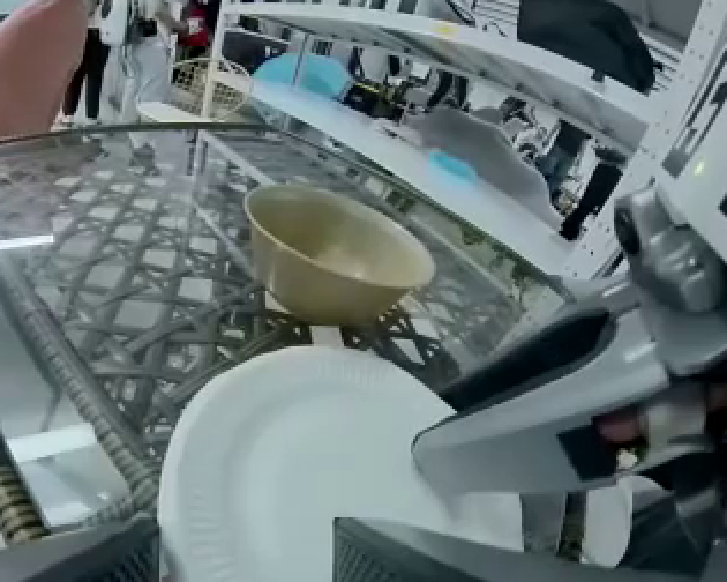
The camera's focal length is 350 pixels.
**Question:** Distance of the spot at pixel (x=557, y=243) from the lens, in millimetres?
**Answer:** About 1170 millimetres.

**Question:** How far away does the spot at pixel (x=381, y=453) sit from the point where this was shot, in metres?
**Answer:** 0.125 metres, roughly.

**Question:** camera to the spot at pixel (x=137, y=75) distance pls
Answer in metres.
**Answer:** The spot at pixel (x=137, y=75) sits about 1.970 metres away.

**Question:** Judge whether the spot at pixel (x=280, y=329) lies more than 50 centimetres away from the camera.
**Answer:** no

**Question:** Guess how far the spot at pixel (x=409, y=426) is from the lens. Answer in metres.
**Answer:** Roughly 0.136 metres.

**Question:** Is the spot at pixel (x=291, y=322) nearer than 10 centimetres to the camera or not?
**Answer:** no

